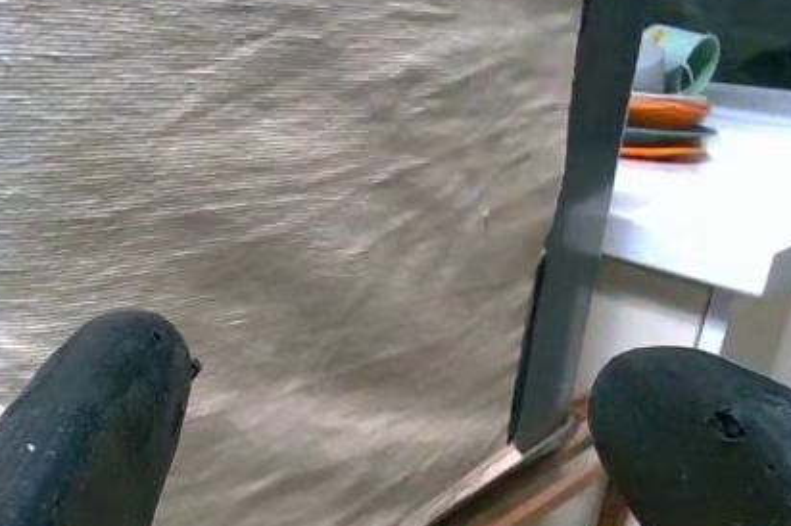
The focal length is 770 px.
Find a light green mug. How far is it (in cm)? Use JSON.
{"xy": [690, 54], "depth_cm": 88.3}
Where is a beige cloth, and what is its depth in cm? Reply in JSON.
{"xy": [258, 79], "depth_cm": 27.0}
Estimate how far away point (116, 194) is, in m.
0.248
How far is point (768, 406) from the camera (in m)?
0.072
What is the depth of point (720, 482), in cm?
7.5
